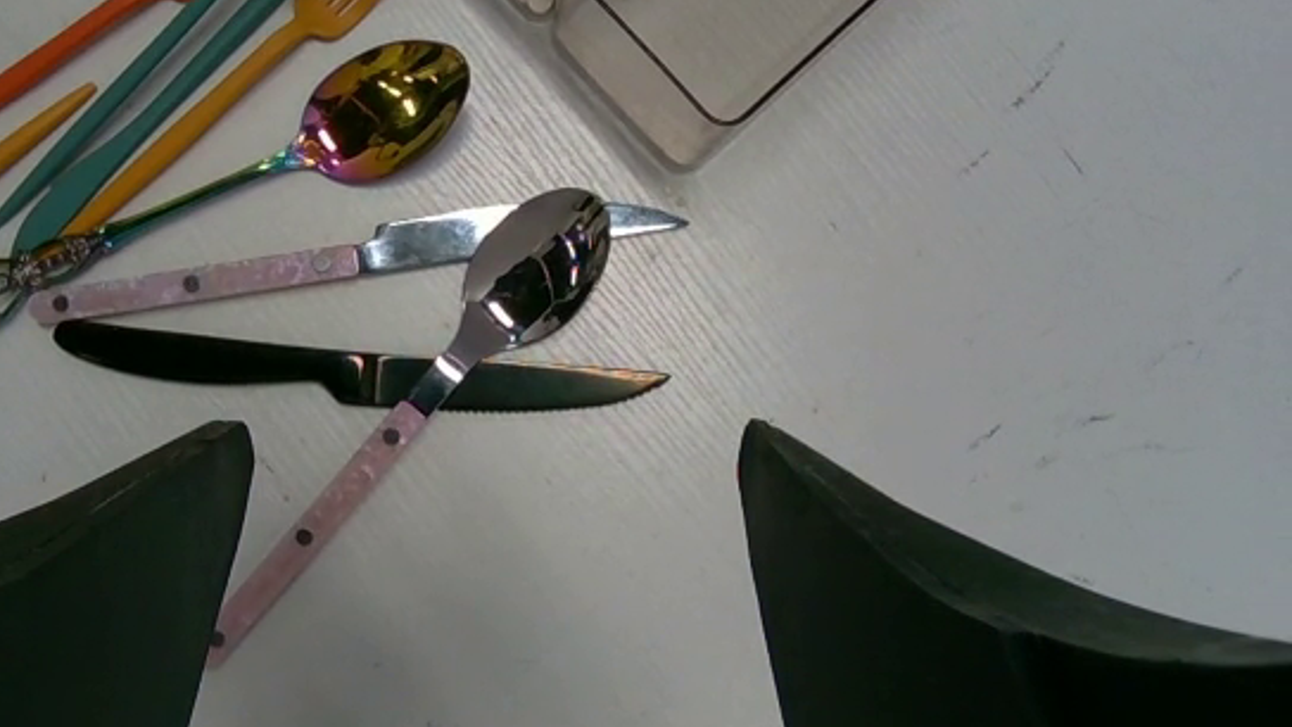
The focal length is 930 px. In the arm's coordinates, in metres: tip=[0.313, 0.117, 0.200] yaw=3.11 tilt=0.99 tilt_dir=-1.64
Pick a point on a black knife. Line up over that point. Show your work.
Black knife: at (345, 374)
Where the gripper would land: (483, 445)
Error right in the image ≈ -0.050 m
Error up in the image ≈ 0.025 m
Image right, in the arm's axes = (cos(yaw), sin(yaw)) = (cos(3.11), sin(3.11)) = (-1.000, 0.032)
Image up, in the arm's axes = (-sin(yaw), cos(yaw)) = (-0.032, -1.000)
Move = error right × image right + error up × image up = -0.050 × (-1.000, 0.032) + 0.025 × (-0.032, -1.000) = (0.049, -0.027) m
Target = tip + move = (0.313, 0.117) + (0.049, -0.027) = (0.362, 0.090) m
Distance to move = √(0.049² + (-0.027)²) = 0.056 m
Already lined up (within 0.02 m)? 0.056 ≥ 0.02, so no
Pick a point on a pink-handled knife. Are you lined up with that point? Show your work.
Pink-handled knife: at (226, 274)
Where the gripper would land: (483, 445)
Error right in the image ≈ -0.093 m
Error up in the image ≈ 0.060 m
Image right, in the arm's axes = (cos(yaw), sin(yaw)) = (cos(3.11), sin(3.11)) = (-1.000, 0.032)
Image up, in the arm's axes = (-sin(yaw), cos(yaw)) = (-0.032, -1.000)
Move = error right × image right + error up × image up = -0.093 × (-1.000, 0.032) + 0.060 × (-0.032, -1.000) = (0.091, -0.063) m
Target = tip + move = (0.313, 0.117) + (0.091, -0.063) = (0.404, 0.054) m
Distance to move = √(0.091² + (-0.063)²) = 0.111 m
Lined up (within 0.02 m)? 0.111 ≥ 0.02, so no
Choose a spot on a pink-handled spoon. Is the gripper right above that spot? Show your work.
Pink-handled spoon: at (464, 357)
Where the gripper would land: (483, 445)
Error right in the image ≈ -0.007 m
Error up in the image ≈ 0.032 m
Image right, in the arm's axes = (cos(yaw), sin(yaw)) = (cos(3.11), sin(3.11)) = (-1.000, 0.032)
Image up, in the arm's axes = (-sin(yaw), cos(yaw)) = (-0.032, -1.000)
Move = error right × image right + error up × image up = -0.007 × (-1.000, 0.032) + 0.032 × (-0.032, -1.000) = (0.006, -0.032) m
Target = tip + move = (0.313, 0.117) + (0.006, -0.032) = (0.319, 0.085) m
Distance to move = √(0.006² + (-0.032)²) = 0.033 m
Lined up (within 0.02 m)? 0.033 ≥ 0.02, so no
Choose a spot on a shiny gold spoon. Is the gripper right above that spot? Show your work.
Shiny gold spoon: at (378, 105)
Where the gripper would land: (483, 445)
Error right in the image ≈ -0.038 m
Error up in the image ≈ 0.115 m
Image right, in the arm's axes = (cos(yaw), sin(yaw)) = (cos(3.11), sin(3.11)) = (-1.000, 0.032)
Image up, in the arm's axes = (-sin(yaw), cos(yaw)) = (-0.032, -1.000)
Move = error right × image right + error up × image up = -0.038 × (-1.000, 0.032) + 0.115 × (-0.032, -1.000) = (0.034, -0.116) m
Target = tip + move = (0.313, 0.117) + (0.034, -0.116) = (0.347, 0.001) m
Distance to move = √(0.034² + (-0.116)²) = 0.121 m
Lined up (within 0.02 m)? 0.121 ≥ 0.02, so no
